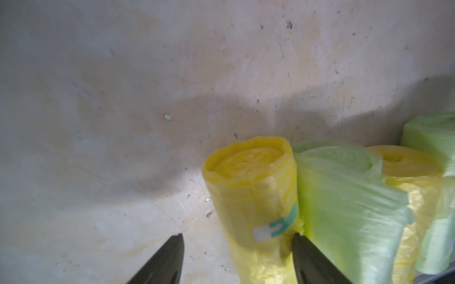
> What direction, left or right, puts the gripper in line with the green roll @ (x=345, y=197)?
right
